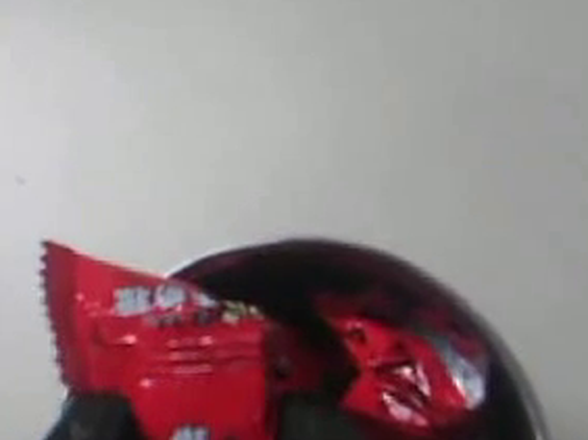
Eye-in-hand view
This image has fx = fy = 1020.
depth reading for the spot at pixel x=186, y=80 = 24.6cm
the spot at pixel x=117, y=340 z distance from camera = 11.4cm
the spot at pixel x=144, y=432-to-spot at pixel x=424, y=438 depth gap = 2.2cm
